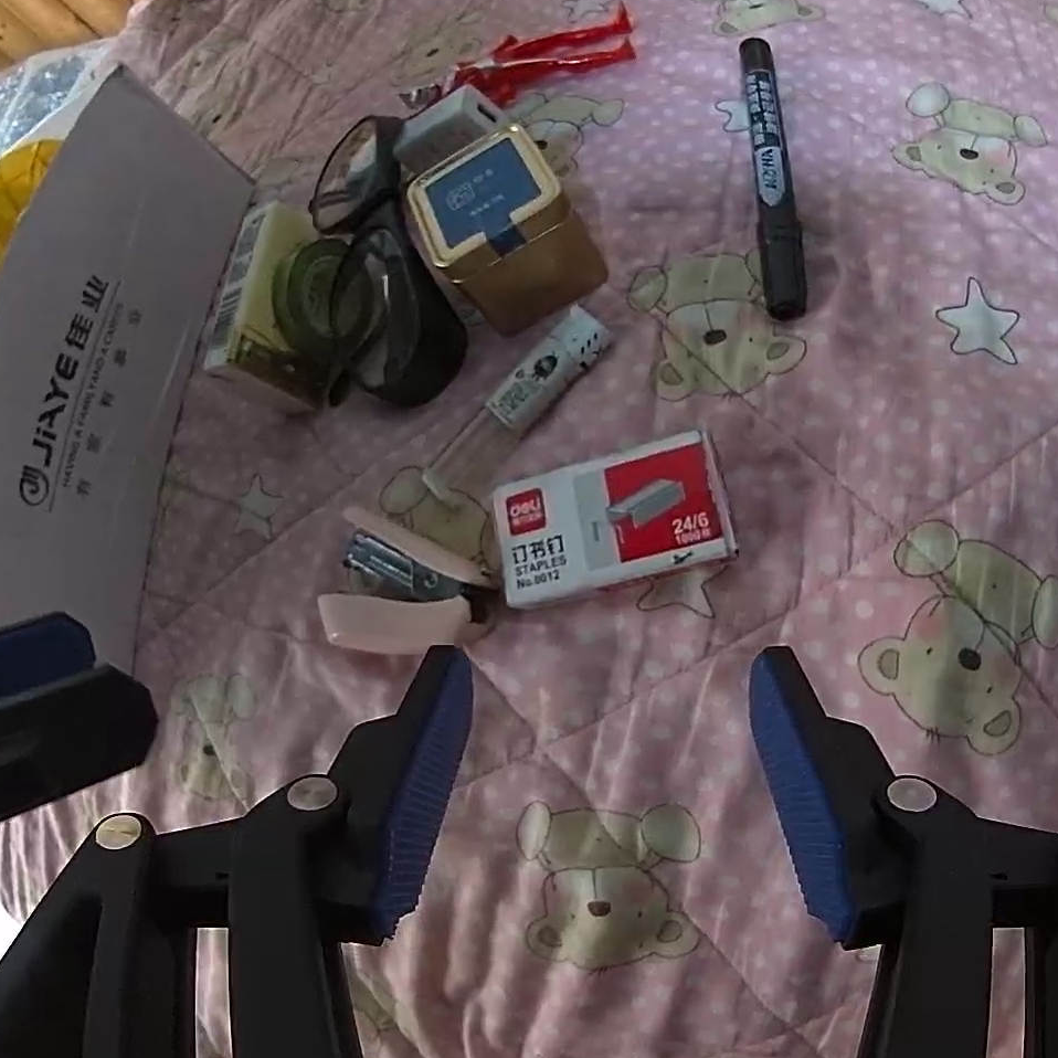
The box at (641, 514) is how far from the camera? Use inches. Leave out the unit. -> 8
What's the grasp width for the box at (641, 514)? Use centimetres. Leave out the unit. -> 4
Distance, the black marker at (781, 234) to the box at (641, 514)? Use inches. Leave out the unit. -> 4
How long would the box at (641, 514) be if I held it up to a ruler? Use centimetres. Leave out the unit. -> 7
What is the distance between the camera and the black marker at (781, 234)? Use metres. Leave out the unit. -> 0.21
